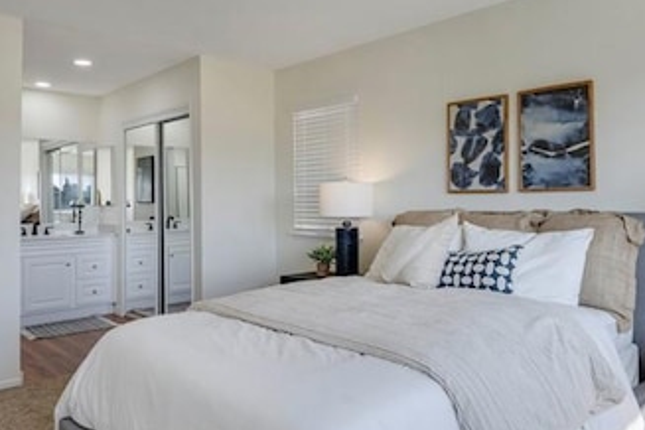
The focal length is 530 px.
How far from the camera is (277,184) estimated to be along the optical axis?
518 cm

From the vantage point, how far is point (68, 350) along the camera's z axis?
4808 millimetres

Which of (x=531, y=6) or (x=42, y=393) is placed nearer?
(x=531, y=6)

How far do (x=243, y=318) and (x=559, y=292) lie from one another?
1.43 metres

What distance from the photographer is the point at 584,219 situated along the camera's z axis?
261 cm

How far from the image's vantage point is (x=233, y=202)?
490cm

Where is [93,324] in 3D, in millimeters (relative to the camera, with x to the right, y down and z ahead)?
(-2218, 1075, 5697)

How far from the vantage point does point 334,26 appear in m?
3.83

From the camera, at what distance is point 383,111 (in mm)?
4080

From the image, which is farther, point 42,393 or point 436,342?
point 42,393

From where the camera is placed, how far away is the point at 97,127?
6.59 metres

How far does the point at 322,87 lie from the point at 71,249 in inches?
125

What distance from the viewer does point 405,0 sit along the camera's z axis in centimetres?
328

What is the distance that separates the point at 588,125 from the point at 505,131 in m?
0.53

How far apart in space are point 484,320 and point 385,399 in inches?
28.3

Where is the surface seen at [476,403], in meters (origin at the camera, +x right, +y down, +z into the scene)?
(0.44, 0.53, 1.46)

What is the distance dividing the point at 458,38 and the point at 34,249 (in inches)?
179

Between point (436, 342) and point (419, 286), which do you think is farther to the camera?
point (419, 286)

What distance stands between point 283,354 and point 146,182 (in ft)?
15.3

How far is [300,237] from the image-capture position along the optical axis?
16.2ft

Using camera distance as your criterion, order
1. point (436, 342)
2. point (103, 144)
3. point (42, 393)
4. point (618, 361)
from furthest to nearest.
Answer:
point (103, 144), point (42, 393), point (618, 361), point (436, 342)

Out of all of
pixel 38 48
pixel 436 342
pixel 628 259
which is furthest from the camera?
pixel 38 48

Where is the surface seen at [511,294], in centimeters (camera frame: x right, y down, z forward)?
(90, 37, 240)
